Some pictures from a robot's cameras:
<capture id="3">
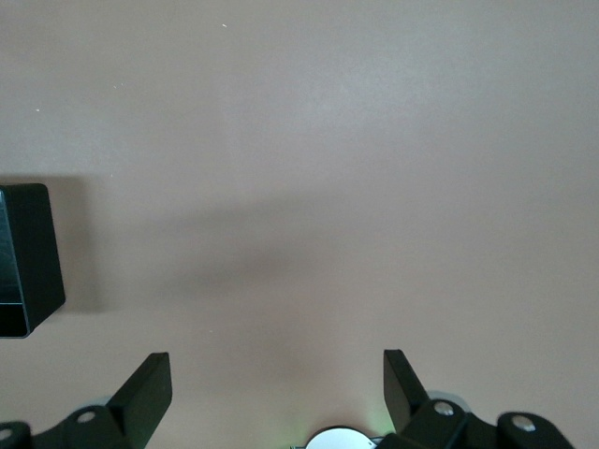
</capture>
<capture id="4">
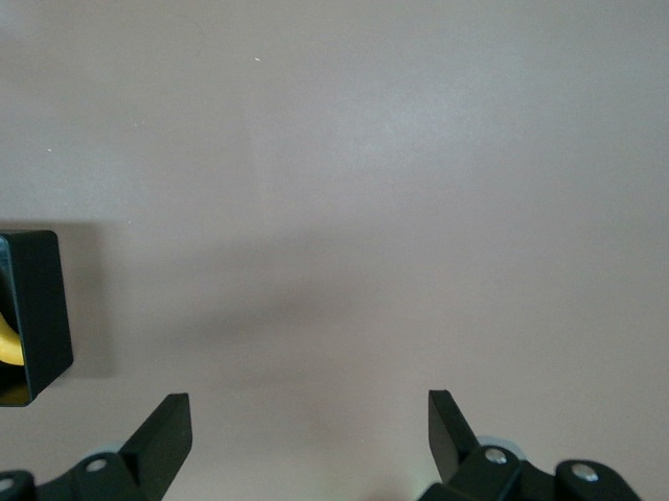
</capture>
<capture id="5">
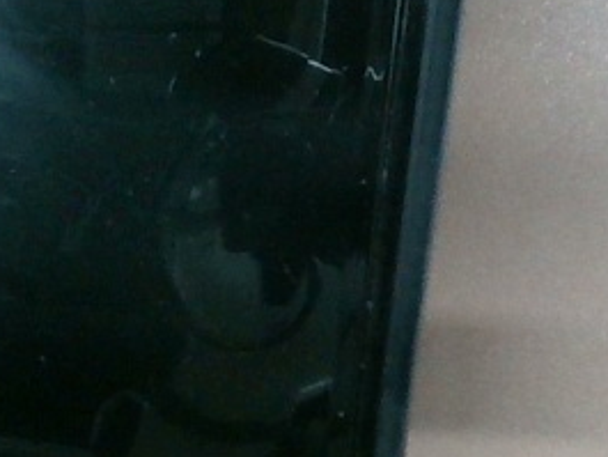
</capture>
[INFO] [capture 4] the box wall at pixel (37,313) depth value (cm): 56
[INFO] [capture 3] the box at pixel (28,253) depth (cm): 55
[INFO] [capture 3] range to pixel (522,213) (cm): 60
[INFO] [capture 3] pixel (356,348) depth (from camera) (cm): 67
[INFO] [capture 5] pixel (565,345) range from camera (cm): 21
